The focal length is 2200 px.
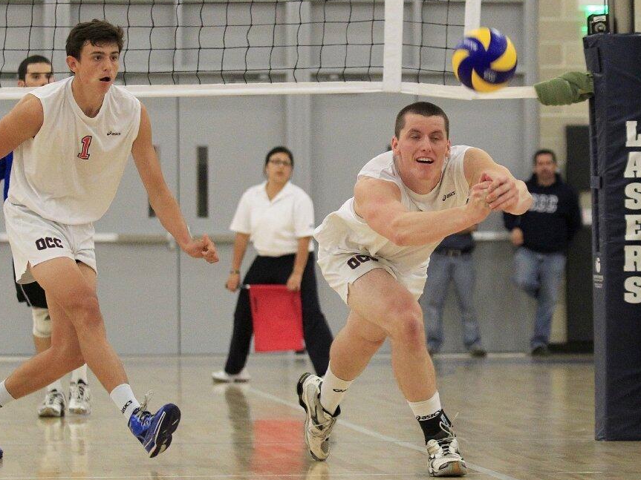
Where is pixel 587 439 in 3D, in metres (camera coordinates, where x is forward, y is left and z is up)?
(10.31, -1.25, -0.94)

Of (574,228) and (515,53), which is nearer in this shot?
(515,53)

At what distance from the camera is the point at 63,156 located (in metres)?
8.99

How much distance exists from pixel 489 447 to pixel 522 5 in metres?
13.7

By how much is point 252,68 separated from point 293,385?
6.77 m

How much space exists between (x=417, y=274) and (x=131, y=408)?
137 cm

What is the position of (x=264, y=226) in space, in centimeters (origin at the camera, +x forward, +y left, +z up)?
(1688, 43, 10)

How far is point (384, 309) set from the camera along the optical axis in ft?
27.1

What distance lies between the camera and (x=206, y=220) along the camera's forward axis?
2285cm

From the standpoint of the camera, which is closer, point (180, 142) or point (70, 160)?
point (70, 160)

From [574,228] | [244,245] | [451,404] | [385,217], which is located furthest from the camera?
[574,228]

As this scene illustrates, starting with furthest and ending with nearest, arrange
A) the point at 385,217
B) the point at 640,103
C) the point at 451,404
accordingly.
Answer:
1. the point at 451,404
2. the point at 640,103
3. the point at 385,217

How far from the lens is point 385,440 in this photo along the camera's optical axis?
10339 millimetres

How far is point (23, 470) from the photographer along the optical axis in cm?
848

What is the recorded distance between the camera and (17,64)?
22.5 metres

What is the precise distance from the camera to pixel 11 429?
11.1m

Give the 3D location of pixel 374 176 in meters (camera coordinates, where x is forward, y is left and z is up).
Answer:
(8.40, -0.21, 0.24)

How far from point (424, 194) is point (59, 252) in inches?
58.4

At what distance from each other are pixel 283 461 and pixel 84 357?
3.11ft

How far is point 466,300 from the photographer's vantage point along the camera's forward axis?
2200 cm

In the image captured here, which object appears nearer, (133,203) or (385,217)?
(385,217)

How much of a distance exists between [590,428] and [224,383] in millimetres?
5771

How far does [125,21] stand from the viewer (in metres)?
22.5
